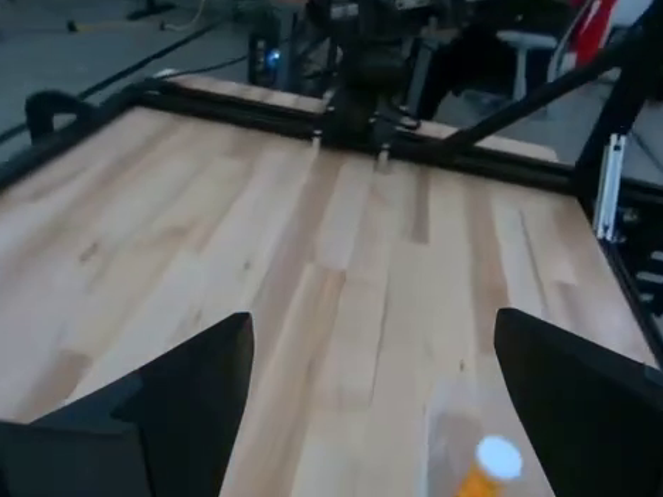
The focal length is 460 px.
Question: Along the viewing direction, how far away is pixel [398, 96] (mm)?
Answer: 714 millimetres

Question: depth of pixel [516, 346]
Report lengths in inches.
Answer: 3.7 inches

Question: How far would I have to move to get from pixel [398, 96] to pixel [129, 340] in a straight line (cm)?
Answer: 53.0 centimetres

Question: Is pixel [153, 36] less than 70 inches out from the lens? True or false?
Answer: false

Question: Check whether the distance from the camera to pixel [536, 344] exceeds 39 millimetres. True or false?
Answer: true

